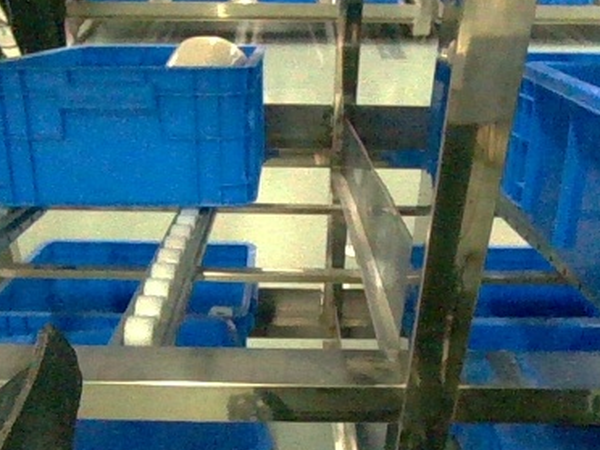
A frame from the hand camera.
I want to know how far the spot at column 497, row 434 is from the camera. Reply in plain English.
The distance between the lens and the spot at column 497, row 434 is 77.2 cm.

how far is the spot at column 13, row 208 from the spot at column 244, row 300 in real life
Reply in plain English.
In the real scene, the spot at column 244, row 300 and the spot at column 13, row 208 are separated by 50.7 cm, point to point.

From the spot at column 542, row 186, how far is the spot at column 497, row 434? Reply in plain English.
The distance from the spot at column 542, row 186 to the spot at column 497, row 434 is 30.3 cm.

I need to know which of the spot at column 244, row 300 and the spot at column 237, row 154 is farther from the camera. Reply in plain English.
Given the spot at column 244, row 300 and the spot at column 237, row 154, the farther one from the lens is the spot at column 244, row 300.

